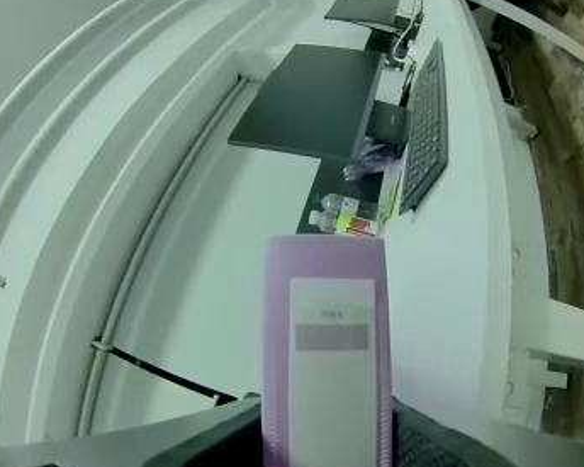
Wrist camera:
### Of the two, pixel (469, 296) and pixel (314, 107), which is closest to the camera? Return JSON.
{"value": "pixel (469, 296)"}

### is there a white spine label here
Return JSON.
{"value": true}

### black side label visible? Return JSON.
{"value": false}

